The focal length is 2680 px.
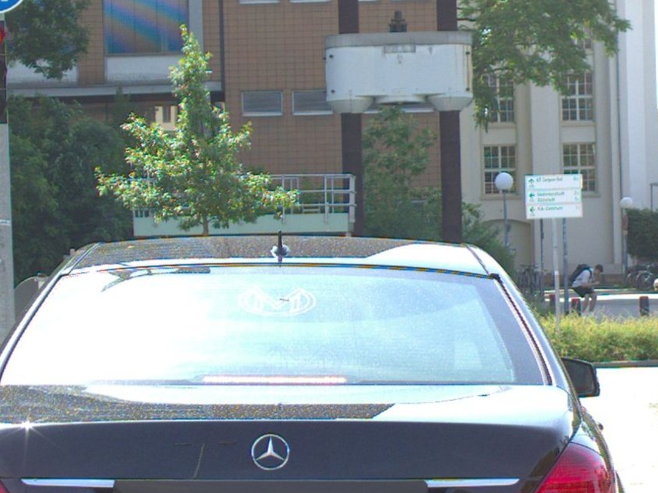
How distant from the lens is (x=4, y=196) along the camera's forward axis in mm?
60503

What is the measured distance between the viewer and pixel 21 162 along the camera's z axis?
199ft

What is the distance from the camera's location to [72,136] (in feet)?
219

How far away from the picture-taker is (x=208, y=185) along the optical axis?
162 ft

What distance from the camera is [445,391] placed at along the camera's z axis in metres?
6.62

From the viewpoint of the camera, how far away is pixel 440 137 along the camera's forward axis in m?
74.8

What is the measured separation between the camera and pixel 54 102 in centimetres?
7129

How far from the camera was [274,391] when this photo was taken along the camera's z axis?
651 centimetres
